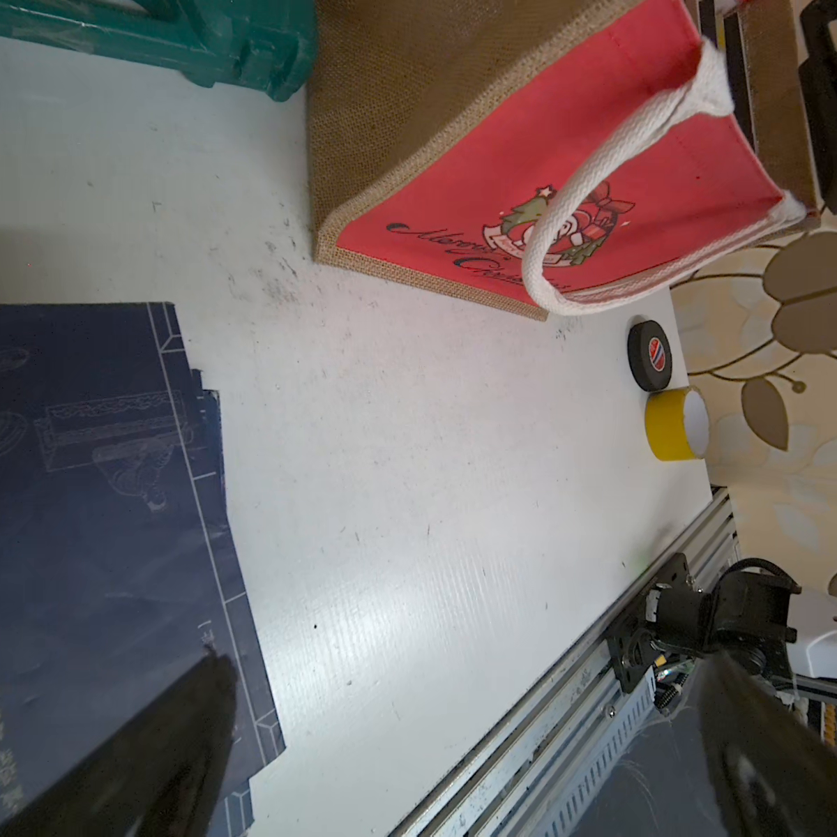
> How far is the canvas bag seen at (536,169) from where the fingertips are? Use mm.
246 mm
> What lateral and vertical jog brings the TCP onto the line toward the green tool case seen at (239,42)? Use mm.
Left: 127 mm / up: 146 mm
